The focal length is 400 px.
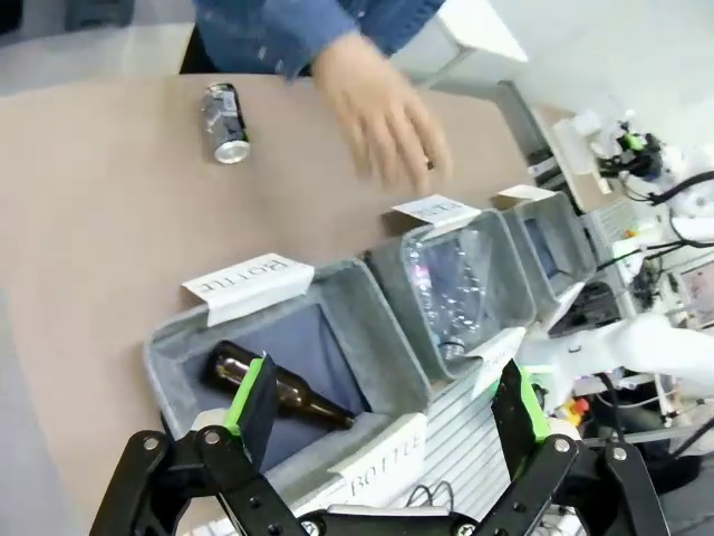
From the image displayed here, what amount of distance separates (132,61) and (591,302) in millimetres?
2849

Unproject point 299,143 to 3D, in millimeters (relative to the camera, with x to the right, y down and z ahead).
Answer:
(-93, -211, 629)

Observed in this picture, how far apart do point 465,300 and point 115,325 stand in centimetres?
57.7

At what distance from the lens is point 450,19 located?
1157mm

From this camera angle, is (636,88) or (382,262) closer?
(382,262)

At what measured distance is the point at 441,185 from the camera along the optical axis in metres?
0.801

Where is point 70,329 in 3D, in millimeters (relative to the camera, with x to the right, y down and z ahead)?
(-320, 63, 371)

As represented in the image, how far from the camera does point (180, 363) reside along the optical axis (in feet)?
1.399

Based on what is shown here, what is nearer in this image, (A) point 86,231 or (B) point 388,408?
(A) point 86,231

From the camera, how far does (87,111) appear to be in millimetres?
440

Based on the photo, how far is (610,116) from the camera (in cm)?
281.5

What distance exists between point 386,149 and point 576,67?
350.9 cm

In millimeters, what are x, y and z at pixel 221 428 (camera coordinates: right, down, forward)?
(-38, 43, 103)

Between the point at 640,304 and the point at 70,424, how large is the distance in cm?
232.1

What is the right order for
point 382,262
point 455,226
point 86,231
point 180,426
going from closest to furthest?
1. point 180,426
2. point 86,231
3. point 382,262
4. point 455,226

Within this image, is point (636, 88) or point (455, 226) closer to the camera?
point (455, 226)

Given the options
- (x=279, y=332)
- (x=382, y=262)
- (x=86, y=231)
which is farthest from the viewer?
(x=382, y=262)

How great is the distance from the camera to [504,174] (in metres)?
0.972

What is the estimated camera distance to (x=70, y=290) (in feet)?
1.251

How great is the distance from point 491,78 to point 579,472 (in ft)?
11.865

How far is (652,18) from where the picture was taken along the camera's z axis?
2164 mm

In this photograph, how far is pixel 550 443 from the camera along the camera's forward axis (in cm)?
9.1

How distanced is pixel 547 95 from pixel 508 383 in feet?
12.567
